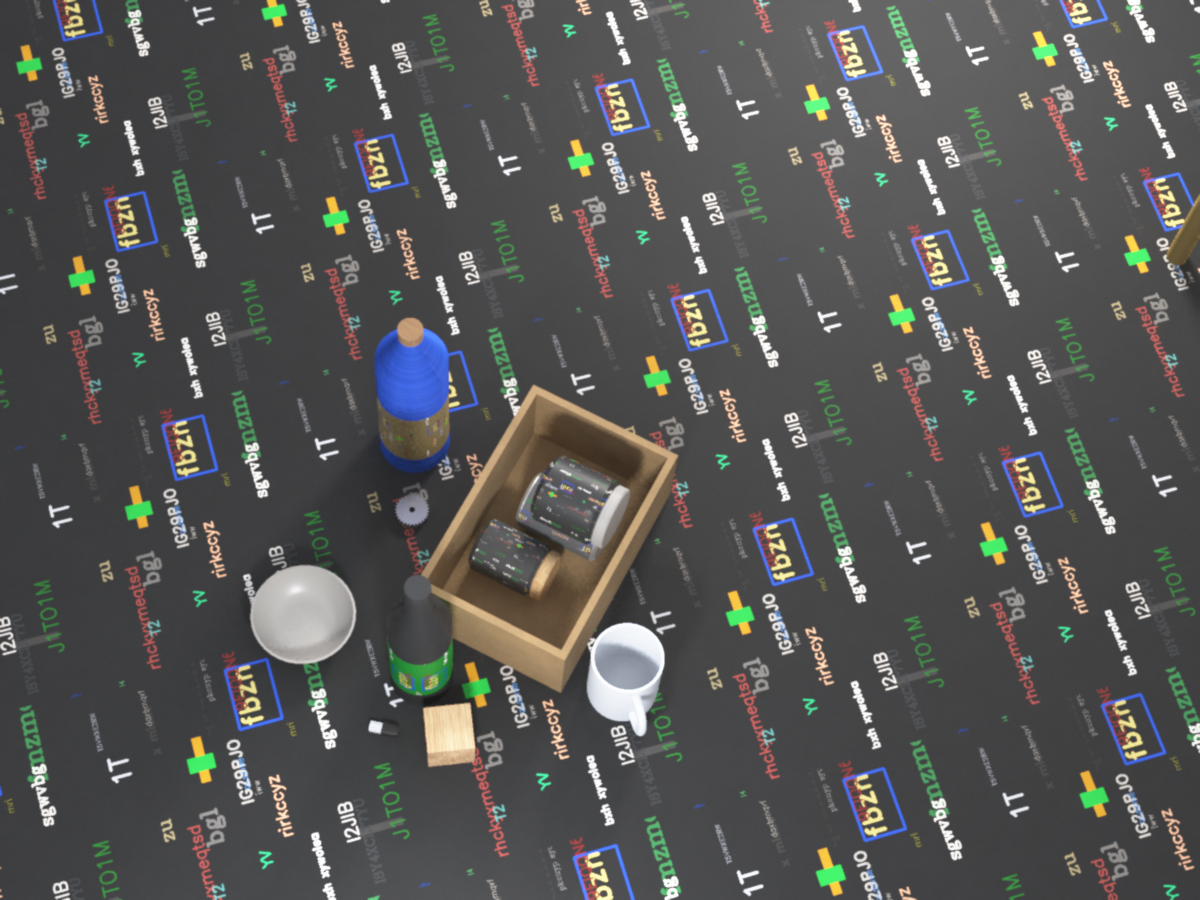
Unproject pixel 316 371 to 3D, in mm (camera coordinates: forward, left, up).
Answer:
(3016, 365, 101)

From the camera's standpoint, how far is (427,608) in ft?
8.567

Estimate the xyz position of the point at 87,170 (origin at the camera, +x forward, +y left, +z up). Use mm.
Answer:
(3120, 683, 372)

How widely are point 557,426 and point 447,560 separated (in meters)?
0.231

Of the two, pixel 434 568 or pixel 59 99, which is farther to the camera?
pixel 59 99

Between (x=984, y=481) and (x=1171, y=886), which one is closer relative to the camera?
(x=1171, y=886)

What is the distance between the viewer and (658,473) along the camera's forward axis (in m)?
2.913

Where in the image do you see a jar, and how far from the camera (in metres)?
[579, 502], 2.786 metres

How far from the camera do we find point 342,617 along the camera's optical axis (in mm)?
2867

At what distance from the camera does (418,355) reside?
2724 mm

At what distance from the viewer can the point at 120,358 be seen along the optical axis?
3.008 m

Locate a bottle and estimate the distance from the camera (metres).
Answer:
[412,397], 2.765 metres

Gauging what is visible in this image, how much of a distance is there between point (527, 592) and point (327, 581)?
0.246 meters

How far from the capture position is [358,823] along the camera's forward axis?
9.104 feet

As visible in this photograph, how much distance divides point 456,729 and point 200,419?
54.2 centimetres

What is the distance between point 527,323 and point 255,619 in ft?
1.766

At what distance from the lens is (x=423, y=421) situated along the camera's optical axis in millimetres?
2831

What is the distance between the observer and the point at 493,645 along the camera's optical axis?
2.827m

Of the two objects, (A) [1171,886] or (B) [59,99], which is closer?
(A) [1171,886]
